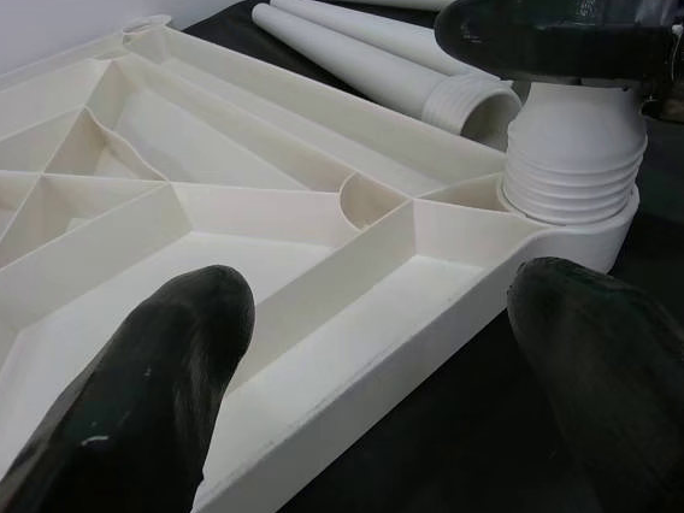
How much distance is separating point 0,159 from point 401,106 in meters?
0.26

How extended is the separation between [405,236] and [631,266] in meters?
0.09

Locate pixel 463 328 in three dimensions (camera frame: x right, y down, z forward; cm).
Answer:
(4.2, 2.5, 17.0)

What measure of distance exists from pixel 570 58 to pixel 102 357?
0.14 metres

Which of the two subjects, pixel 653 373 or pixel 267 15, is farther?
pixel 267 15

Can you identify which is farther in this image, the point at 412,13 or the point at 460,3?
the point at 412,13

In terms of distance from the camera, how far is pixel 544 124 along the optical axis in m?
0.17

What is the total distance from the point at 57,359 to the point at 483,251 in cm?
18.0

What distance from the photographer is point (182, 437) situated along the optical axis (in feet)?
0.22

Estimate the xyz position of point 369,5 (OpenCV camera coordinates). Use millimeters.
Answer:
(26, -244, 467)

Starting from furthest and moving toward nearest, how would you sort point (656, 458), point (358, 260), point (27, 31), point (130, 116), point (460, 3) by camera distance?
point (27, 31)
point (130, 116)
point (358, 260)
point (460, 3)
point (656, 458)

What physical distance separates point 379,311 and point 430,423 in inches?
1.68

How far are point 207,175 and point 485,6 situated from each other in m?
0.18

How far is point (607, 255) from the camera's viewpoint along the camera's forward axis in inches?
7.25

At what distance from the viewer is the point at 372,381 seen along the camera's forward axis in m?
0.14

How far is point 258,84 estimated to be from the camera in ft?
1.09

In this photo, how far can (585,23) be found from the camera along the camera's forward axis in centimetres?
13.4

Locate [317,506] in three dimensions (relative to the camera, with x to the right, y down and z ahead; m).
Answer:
(-0.008, 0.077, 0.151)

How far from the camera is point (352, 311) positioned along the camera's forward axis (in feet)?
0.61

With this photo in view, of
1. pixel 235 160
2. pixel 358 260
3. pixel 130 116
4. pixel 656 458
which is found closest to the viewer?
pixel 656 458

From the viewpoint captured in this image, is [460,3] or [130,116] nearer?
[460,3]

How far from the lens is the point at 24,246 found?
23.8 cm

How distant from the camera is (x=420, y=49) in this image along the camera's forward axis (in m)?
0.31
